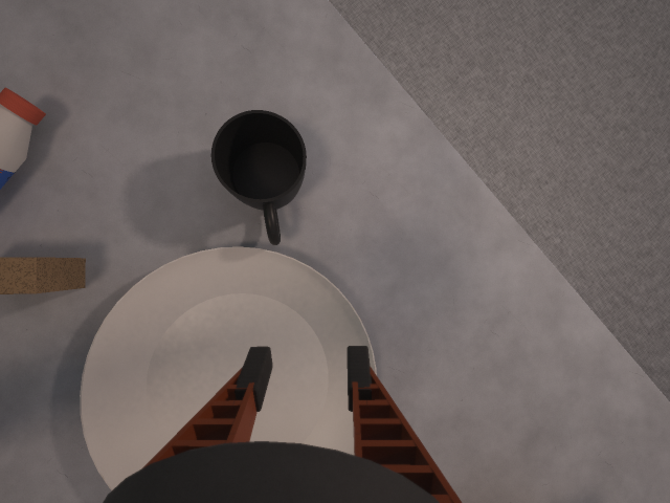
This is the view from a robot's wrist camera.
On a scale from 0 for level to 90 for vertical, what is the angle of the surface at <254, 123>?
approx. 89°
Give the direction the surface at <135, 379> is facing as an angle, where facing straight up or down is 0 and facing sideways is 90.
approx. 21°
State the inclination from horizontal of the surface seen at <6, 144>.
approx. 65°
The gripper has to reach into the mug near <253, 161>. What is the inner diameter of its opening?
approx. 2.8 inches
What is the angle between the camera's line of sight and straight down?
approx. 7°
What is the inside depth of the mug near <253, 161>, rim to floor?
approx. 2.3 inches
